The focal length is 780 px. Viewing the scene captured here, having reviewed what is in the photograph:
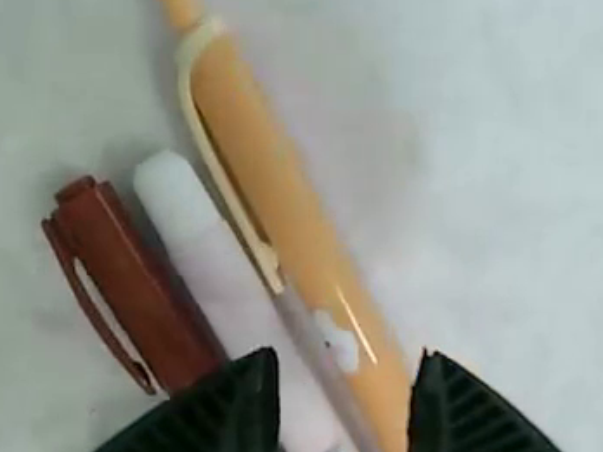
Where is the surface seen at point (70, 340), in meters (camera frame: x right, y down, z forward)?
(-0.045, 0.022, 0.152)

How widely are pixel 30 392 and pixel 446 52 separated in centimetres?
10.4

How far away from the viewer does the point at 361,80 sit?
151mm

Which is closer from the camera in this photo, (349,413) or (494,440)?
(494,440)

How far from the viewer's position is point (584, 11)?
154mm

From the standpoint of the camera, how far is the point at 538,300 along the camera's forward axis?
161 mm

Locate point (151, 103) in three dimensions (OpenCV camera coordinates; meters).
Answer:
(-0.028, -0.023, 0.147)

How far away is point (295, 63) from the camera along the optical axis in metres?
0.15

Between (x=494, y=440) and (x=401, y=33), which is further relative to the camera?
(x=401, y=33)

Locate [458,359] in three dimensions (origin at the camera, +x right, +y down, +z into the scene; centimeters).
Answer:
(3.3, 2.8, 16.1)

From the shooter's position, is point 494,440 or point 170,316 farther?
point 170,316

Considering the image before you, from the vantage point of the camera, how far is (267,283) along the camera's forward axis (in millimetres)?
155

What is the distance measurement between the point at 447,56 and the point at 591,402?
0.08 m

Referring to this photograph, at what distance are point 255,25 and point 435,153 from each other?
43 mm

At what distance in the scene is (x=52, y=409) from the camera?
0.15 meters

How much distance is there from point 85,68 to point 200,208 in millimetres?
33

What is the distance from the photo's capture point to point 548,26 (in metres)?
0.15

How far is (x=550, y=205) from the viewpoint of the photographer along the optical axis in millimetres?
158

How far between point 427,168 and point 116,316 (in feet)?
0.22

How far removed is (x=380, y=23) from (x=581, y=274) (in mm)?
66

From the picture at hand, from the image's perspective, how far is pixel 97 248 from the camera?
14.5 cm
